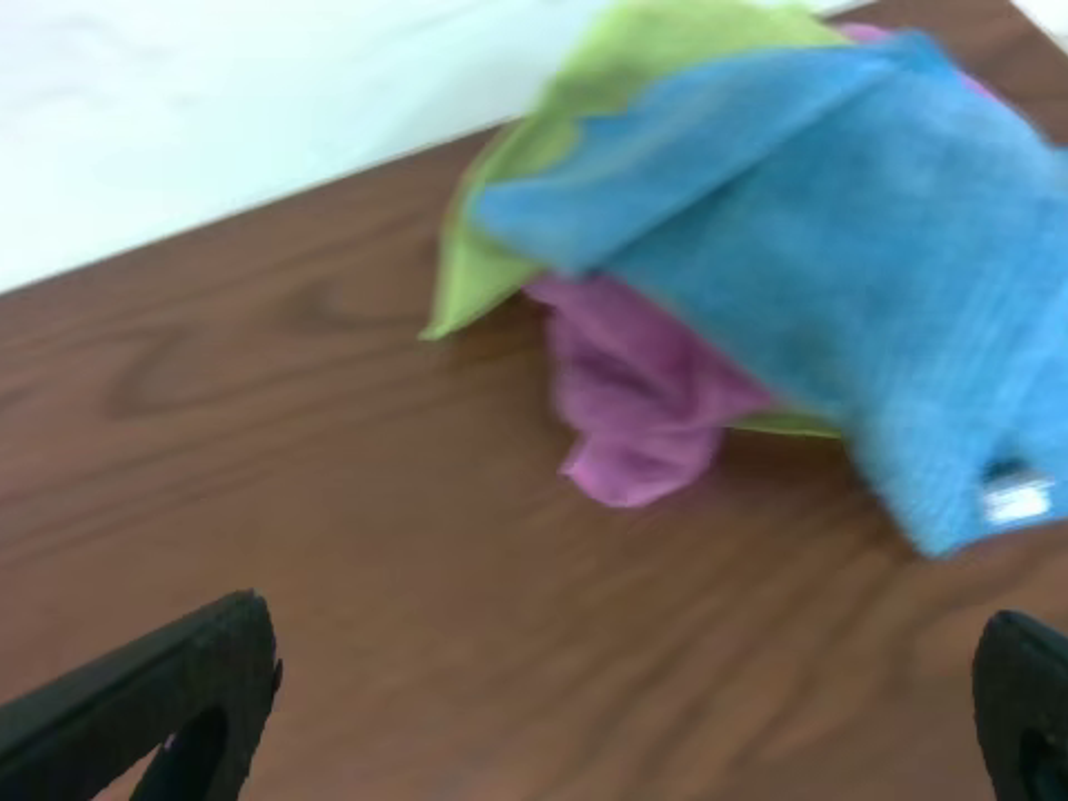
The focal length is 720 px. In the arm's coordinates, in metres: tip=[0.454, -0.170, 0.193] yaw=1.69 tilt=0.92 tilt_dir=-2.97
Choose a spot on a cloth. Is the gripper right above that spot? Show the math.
Cloth: at (862, 230)
Where the gripper would land: (656, 742)
Offset right in the image ≈ 0.079 m
Offset up in the image ≈ 0.165 m
Image right, in the arm's axes = (cos(yaw), sin(yaw)) = (cos(1.69), sin(1.69)) = (-0.119, 0.993)
Image up, in the arm's axes = (-sin(yaw), cos(yaw)) = (-0.993, -0.119)
Move = offset right * image right + offset up * image up = 0.079 * (-0.119, 0.993) + 0.165 * (-0.993, -0.119) = (-0.173, 0.059) m
Target = tip + move = (0.454, -0.170) + (-0.173, 0.059) = (0.281, -0.111) m
Length of the move = sqrt((-0.173)^2 + 0.059^2) = 0.183 m
Lined up (within 0.02 m)? 0.183 >= 0.02, so no
